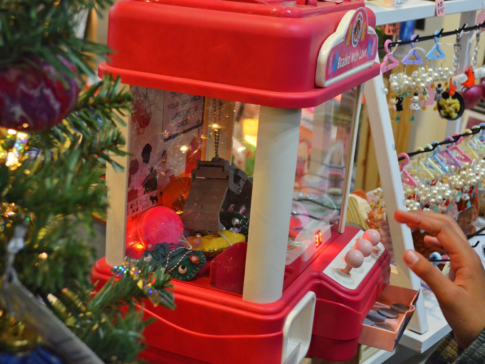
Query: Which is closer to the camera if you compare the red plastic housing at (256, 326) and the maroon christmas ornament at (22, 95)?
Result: the maroon christmas ornament
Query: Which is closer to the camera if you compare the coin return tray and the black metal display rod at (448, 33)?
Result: the coin return tray
